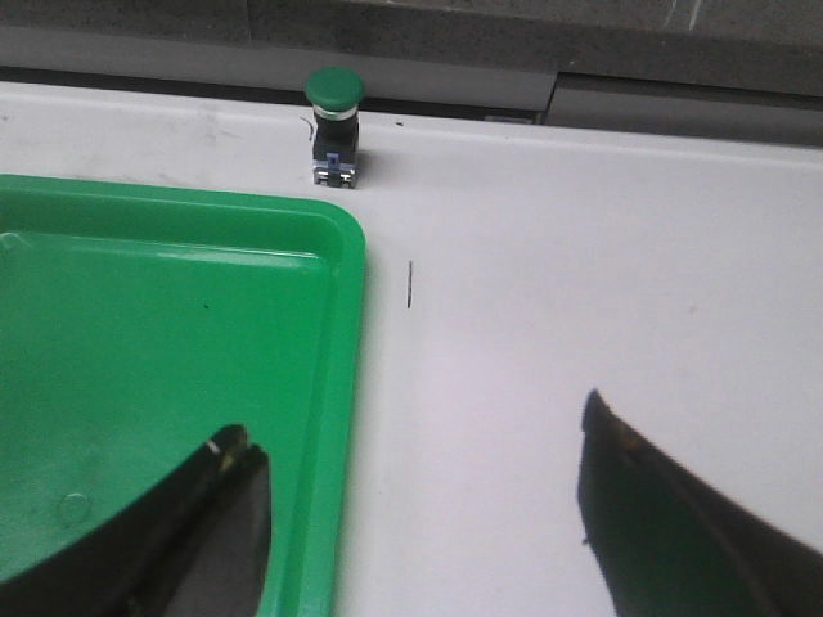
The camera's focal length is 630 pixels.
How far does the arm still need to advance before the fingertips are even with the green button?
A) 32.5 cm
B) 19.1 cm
A) 32.5 cm
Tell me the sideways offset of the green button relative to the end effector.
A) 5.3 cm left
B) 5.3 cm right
A) 5.3 cm left
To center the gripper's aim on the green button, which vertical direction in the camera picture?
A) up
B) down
A) up
